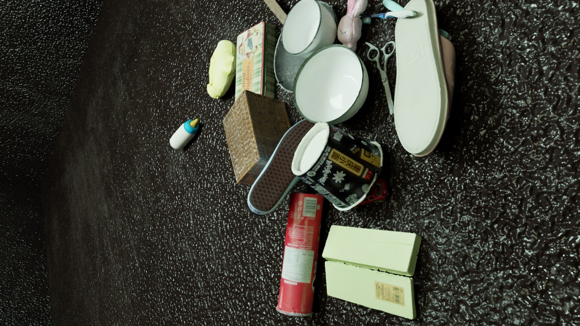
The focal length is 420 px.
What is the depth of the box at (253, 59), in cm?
105.9
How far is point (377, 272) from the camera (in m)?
0.693
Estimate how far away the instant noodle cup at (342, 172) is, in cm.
72.7
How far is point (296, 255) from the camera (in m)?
0.780
